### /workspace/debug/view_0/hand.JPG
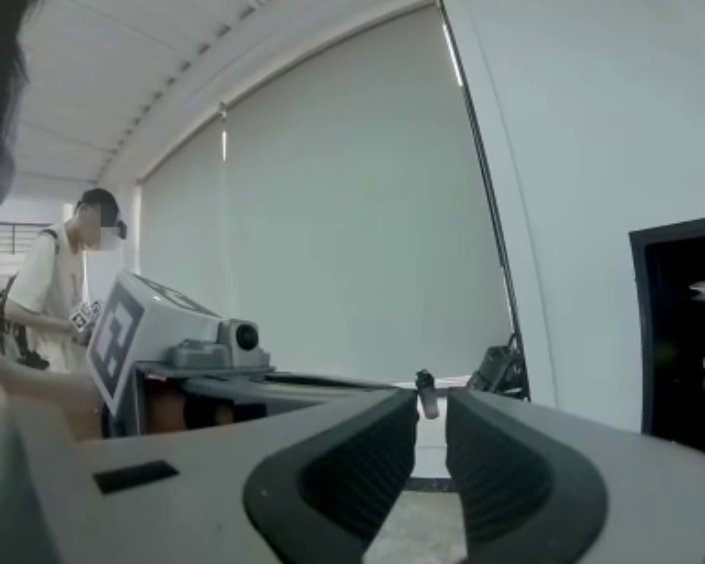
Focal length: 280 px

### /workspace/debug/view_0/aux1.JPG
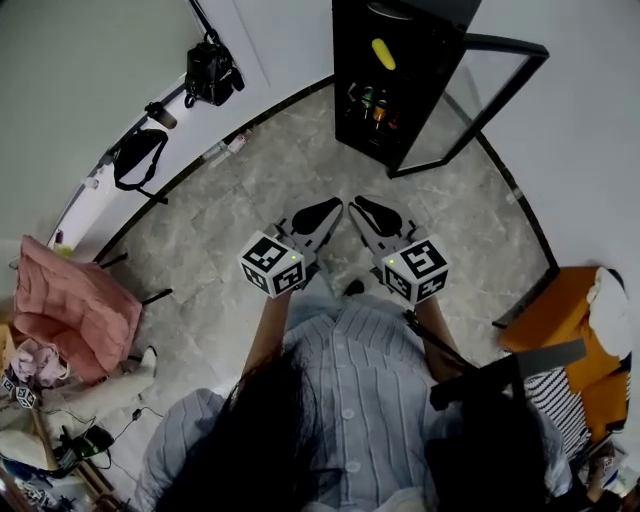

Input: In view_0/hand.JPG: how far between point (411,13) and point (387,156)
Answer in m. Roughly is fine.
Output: 0.9
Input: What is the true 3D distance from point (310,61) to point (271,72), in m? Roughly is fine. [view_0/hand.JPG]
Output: 0.3
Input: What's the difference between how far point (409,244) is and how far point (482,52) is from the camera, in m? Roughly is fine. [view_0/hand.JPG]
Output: 0.5
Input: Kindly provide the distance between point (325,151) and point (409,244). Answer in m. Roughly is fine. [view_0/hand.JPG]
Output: 0.8
